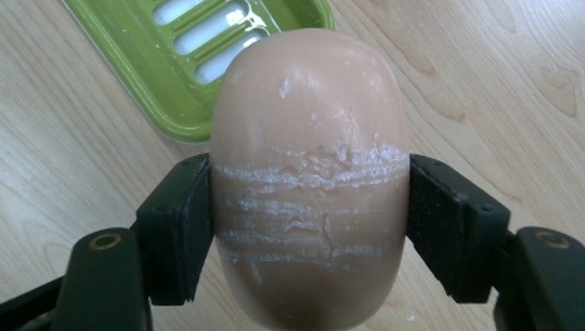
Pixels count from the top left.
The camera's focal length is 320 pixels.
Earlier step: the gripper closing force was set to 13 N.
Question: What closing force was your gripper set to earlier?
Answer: It was set to 13 N.

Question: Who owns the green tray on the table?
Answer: I can't tell who owns it from the photo.

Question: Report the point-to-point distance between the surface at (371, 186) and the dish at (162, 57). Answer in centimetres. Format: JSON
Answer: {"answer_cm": 13.1}

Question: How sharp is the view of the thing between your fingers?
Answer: Fairly sharp and clear

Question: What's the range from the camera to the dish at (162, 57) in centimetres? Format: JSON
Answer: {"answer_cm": 15.8}

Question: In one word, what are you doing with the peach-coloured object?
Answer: Gripping

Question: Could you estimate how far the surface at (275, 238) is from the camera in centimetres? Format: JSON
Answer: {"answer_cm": 7.5}

